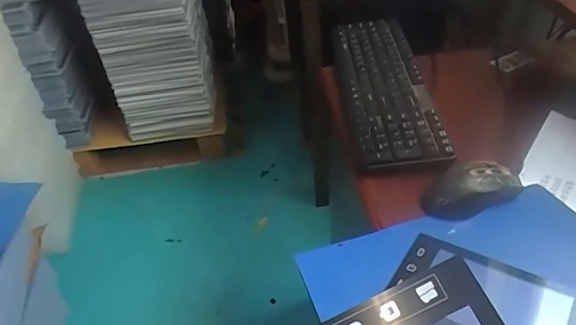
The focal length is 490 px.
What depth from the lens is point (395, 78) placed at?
0.736 meters

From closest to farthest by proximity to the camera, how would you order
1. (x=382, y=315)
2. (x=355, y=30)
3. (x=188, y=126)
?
(x=382, y=315) < (x=355, y=30) < (x=188, y=126)

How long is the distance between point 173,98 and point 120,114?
0.566ft

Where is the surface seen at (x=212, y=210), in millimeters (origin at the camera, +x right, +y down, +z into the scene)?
(-227, 146, 1463)

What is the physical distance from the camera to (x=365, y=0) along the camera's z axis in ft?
3.061

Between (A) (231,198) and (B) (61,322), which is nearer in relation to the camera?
(B) (61,322)

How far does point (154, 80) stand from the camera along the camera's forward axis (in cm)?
143.7

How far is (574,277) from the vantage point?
1.569 ft

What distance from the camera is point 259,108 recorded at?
154.1 centimetres

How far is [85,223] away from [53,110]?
34.9cm

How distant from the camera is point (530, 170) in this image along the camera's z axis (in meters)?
0.603

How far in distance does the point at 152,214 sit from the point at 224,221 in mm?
236

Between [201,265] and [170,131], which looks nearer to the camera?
[201,265]

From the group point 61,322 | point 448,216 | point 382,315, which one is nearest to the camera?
point 382,315

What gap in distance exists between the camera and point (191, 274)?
137.3 cm

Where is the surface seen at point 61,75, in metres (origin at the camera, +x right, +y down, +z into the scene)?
(-0.647, -0.248, 1.388)

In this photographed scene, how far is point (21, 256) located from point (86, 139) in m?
0.553

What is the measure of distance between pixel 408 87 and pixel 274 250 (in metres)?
0.758

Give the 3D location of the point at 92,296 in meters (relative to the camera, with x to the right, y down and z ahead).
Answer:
(-0.547, 0.373, 1.355)

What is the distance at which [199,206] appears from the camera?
147.8cm

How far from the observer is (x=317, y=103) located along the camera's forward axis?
4.271 ft

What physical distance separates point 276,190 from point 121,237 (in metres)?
0.482

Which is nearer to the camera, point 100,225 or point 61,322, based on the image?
point 61,322
